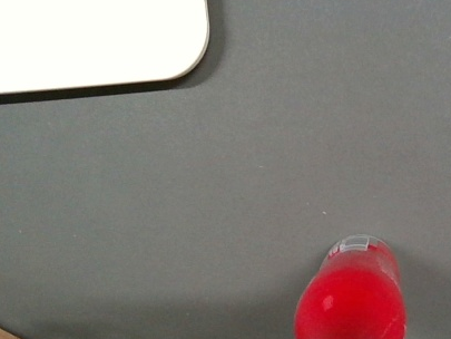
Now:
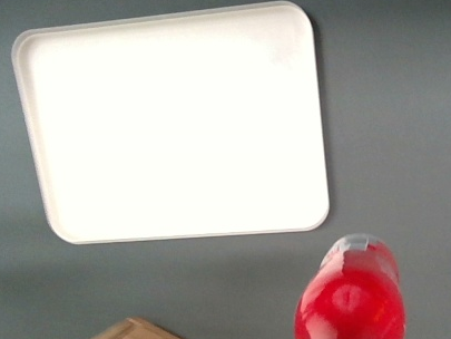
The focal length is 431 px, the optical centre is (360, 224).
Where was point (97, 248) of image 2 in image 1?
out of view
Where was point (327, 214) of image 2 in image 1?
[213, 44]
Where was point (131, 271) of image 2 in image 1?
out of view
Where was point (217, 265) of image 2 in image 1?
[11, 149]
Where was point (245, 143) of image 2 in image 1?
out of view
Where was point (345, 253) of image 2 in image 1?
moved
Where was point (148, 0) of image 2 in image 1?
out of view
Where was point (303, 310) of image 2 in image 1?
moved
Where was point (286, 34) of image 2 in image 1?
out of view
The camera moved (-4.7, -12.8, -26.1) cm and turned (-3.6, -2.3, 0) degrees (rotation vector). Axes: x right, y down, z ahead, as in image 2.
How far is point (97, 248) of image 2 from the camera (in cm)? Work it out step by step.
In image 1: out of view, so can't triangulate
Depth ≈ 57.7 cm
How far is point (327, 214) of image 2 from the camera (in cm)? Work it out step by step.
In image 1: (213, 44)
Lens distortion: small
Corrected for the turn = (213, 44) rotated by (3.6, 2.3, 0) degrees = (228, 14)
Parallax in y = 14 − 214 = -200 px
Pixels from centre = 14 − 224 = -210 px
Depth = (focal length × move down − pixels from centre × move ahead) / parallax = (431 × (-12.8) − (-210) × (-26.1)) / (-200) = (-5516.8 − 5481) / (-200) = -10997.8 / (-200) = 55.0 cm
